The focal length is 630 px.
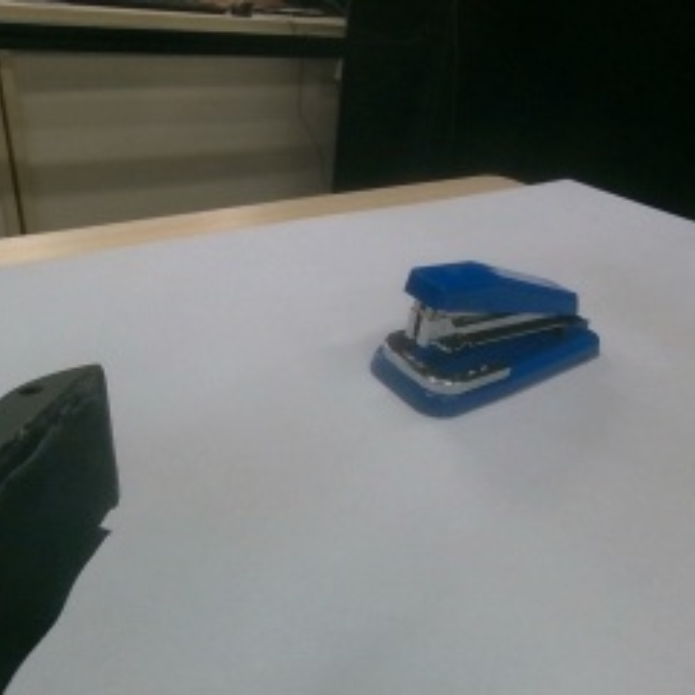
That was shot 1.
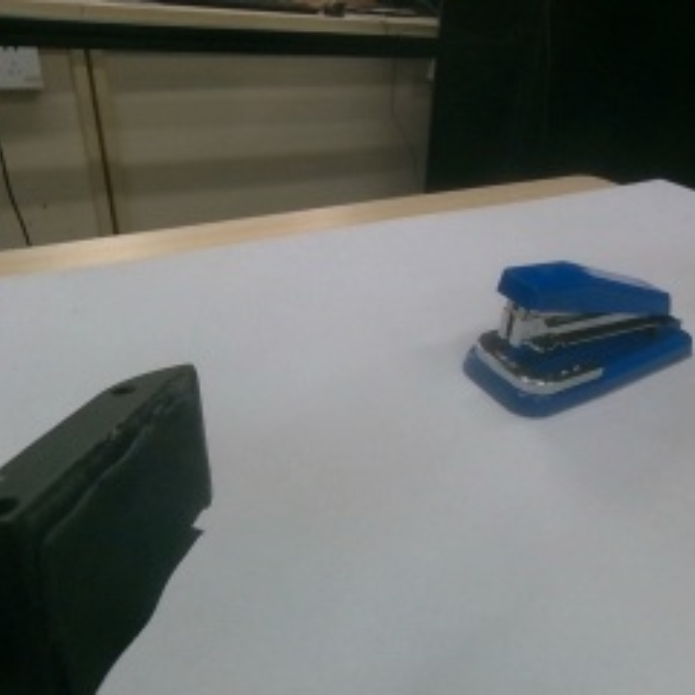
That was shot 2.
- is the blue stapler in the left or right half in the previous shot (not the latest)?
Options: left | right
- right
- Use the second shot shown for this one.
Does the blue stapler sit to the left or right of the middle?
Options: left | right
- right
